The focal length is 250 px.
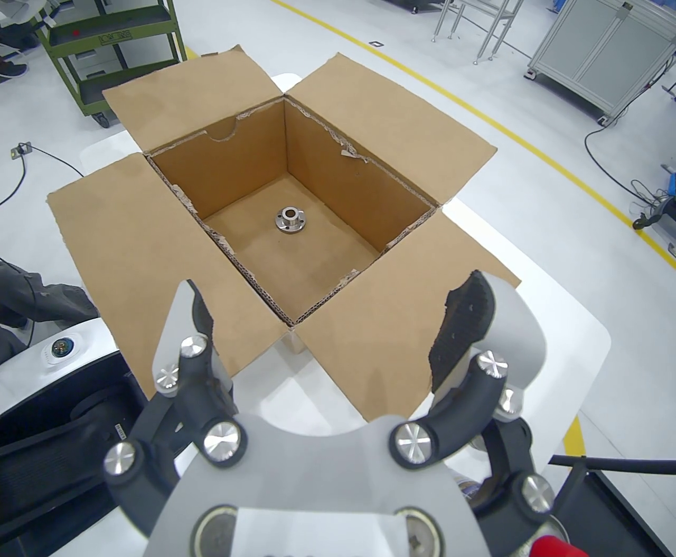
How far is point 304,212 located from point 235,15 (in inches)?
131.12

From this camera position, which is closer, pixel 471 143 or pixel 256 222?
pixel 471 143

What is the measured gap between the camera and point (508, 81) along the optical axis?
221.5 centimetres

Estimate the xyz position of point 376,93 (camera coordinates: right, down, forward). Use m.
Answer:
(0.073, -0.267, 0.370)

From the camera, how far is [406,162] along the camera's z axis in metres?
0.328

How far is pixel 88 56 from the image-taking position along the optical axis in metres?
1.354

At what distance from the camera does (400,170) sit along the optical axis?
1.067ft

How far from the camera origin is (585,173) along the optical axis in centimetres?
166.6

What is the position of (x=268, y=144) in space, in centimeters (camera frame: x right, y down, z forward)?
(-10.5, -21.9, 43.9)

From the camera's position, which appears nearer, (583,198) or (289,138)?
(289,138)

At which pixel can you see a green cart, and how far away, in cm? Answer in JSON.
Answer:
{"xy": [126, 36], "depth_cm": 113.8}

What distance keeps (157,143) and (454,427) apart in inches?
16.79

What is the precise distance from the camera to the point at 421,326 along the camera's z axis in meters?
0.242

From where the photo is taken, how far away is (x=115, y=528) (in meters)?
0.424

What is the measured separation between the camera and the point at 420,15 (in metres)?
2.853

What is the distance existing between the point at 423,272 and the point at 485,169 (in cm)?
171.7

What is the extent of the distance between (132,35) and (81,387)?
5.331ft
